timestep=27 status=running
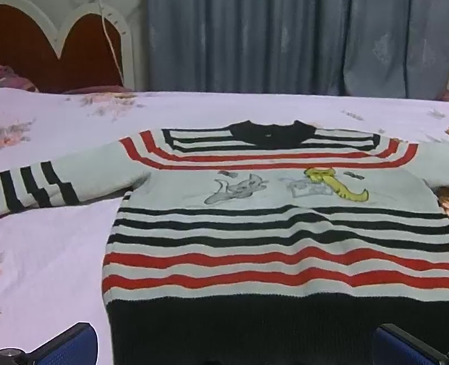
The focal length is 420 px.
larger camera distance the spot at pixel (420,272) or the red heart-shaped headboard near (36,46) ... The red heart-shaped headboard near (36,46).
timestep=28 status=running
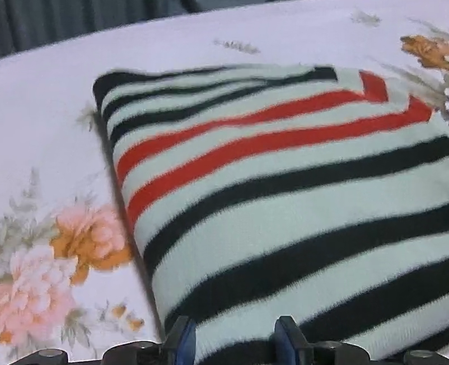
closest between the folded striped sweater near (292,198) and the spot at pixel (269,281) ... The spot at pixel (269,281).
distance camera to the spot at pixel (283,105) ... 0.29 m.
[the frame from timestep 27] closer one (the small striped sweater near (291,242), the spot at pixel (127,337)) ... The spot at pixel (127,337).
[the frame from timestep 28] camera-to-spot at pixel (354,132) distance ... 0.26 m.
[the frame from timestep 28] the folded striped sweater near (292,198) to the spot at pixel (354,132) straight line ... 0.08 m.
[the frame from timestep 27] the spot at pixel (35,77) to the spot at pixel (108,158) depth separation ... 1.35 m.
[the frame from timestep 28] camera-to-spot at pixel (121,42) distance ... 0.50 m.
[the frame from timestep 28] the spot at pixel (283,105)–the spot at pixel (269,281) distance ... 0.16 m.
